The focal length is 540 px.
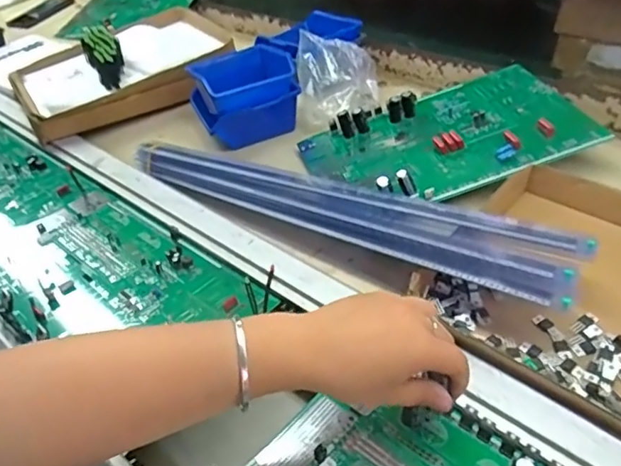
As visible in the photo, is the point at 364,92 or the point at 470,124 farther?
the point at 364,92

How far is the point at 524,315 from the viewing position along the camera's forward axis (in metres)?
0.482

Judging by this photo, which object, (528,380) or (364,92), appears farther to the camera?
(364,92)

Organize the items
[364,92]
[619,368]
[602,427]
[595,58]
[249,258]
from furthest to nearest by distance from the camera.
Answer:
[595,58] > [364,92] > [249,258] > [619,368] > [602,427]

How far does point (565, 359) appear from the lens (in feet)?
1.468

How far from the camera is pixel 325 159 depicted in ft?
2.259

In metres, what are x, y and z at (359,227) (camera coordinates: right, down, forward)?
(0.048, -0.006, 0.535)

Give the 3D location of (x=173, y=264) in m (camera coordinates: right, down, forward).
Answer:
(-0.141, 0.032, 0.549)

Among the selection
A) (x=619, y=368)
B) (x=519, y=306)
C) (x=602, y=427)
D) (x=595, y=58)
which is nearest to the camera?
(x=602, y=427)

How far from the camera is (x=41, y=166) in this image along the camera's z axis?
28.68 inches

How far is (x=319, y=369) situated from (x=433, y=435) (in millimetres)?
124

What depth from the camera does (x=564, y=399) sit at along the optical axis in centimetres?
41.0

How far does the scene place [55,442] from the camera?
299 millimetres

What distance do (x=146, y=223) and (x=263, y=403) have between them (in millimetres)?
242

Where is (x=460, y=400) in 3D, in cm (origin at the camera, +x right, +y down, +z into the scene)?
(10.9, 12.2, 40.6)

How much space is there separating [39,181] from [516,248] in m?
0.594

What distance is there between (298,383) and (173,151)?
0.430 m

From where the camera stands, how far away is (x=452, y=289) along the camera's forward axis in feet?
1.659

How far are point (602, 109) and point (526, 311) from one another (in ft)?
1.115

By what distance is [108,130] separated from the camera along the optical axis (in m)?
0.830

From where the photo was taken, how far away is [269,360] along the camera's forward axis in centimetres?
32.8

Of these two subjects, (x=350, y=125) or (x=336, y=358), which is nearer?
(x=336, y=358)

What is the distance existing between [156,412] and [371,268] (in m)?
0.289
